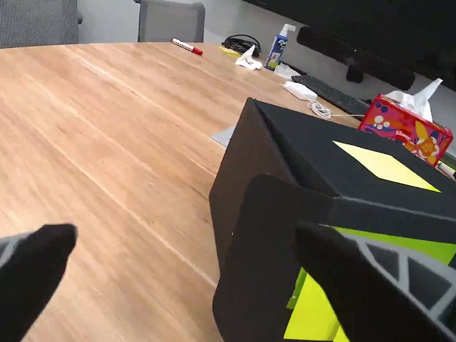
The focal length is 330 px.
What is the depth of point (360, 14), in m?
1.15
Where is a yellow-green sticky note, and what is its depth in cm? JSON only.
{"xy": [314, 320], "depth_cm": 20.9}
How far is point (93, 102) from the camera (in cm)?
61.0
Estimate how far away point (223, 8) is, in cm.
159.9
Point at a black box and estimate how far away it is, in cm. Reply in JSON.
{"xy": [274, 160], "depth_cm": 28.4}
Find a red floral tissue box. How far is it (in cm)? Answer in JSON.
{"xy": [426, 139], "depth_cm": 82.4}
